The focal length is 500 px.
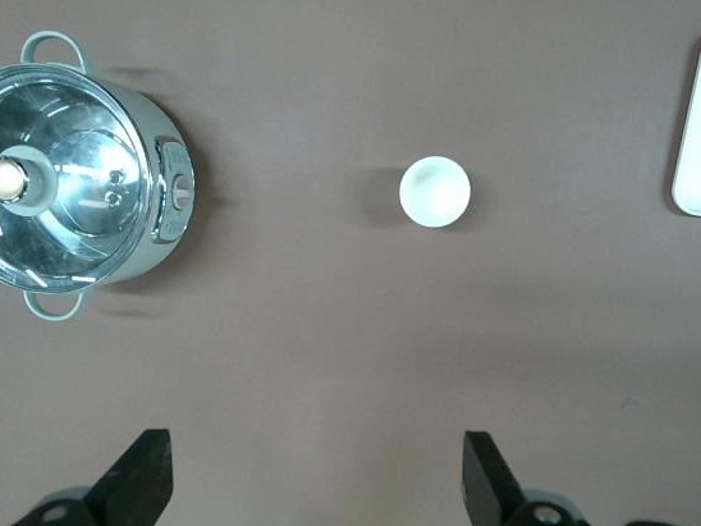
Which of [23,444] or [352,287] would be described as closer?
[352,287]

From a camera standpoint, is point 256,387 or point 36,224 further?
point 256,387

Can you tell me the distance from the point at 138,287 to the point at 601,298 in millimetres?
610

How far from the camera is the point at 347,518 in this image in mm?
692

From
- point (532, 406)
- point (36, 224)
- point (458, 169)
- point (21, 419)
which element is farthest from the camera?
point (21, 419)

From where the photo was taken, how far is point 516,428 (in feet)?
2.17

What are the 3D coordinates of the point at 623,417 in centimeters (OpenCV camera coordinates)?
(36.2, 20.5, 65.1)

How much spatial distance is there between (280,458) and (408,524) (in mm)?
202

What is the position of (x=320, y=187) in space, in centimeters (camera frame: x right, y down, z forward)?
(-3.9, -9.6, 63.6)

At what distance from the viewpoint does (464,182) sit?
549mm

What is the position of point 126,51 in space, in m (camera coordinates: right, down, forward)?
(-0.286, -0.268, 0.628)

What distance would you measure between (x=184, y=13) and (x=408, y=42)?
0.28 metres

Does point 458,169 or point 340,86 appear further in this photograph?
point 340,86

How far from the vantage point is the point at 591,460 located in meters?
0.66

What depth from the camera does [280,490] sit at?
69.3cm

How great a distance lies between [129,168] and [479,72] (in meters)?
0.44

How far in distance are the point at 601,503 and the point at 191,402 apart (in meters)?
0.58

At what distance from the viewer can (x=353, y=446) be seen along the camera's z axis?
678 millimetres

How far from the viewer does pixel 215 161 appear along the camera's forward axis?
64.0cm

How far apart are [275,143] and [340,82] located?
0.11 m

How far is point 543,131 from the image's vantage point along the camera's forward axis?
61.1 cm

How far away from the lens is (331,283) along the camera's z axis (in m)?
0.65

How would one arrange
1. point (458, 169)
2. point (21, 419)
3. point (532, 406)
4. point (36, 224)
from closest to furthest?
point (458, 169) → point (36, 224) → point (532, 406) → point (21, 419)
